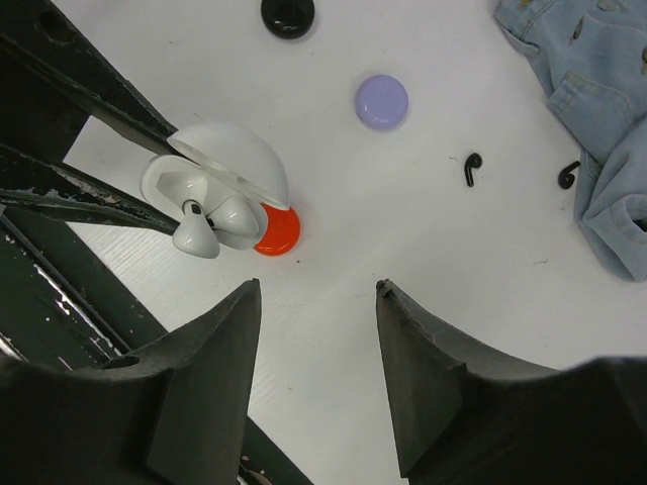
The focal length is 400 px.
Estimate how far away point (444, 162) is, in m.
0.380
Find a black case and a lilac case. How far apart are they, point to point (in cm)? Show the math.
Black case: at (288, 15), depth ≈ 34.8 cm
Lilac case: at (381, 102), depth ≈ 35.5 cm
Offset across the image ≈ 11.2 cm
Depth offset = 35.5 - 34.8 = 0.7 cm
Distance = √(offset across the image² + depth offset²) = √(11.2² + 0.7²) = 11.2 cm
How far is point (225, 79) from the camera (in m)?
0.357
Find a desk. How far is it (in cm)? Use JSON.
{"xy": [404, 222], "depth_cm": 37.5}
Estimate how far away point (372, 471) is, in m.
0.369
